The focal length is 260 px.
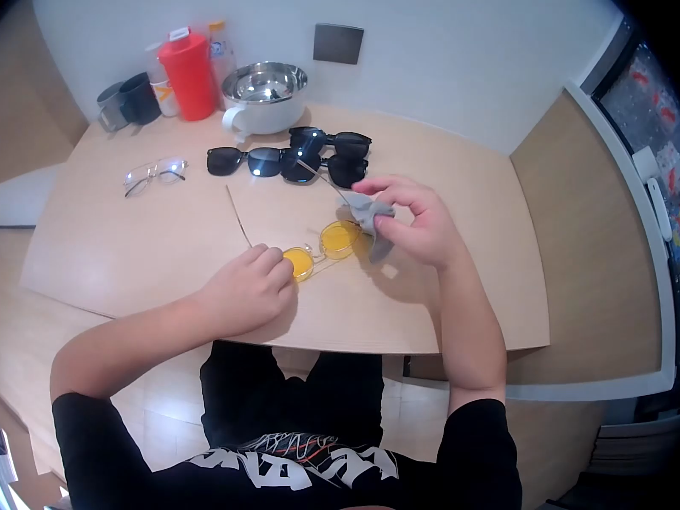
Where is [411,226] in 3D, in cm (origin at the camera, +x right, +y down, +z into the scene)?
(7.5, -3.1, 26.9)

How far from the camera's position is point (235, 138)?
1.361ft

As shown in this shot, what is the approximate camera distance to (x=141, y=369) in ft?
0.696

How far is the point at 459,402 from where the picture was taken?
30.2 cm

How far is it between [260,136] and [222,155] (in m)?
0.084

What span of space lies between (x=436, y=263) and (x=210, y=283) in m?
0.248

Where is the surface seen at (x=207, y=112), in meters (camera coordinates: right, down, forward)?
(-0.267, -0.307, 0.439)

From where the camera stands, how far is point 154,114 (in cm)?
42.1

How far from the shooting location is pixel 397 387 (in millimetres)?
1076

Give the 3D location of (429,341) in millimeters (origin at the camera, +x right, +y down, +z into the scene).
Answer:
(135, 127, 360)

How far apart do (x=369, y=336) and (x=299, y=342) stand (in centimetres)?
9.9

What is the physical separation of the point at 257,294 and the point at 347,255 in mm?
171

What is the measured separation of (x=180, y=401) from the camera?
2.968ft

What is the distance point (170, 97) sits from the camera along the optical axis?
0.377 meters

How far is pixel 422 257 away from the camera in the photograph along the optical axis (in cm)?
27.3

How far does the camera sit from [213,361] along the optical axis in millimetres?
535

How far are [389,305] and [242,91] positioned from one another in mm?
460
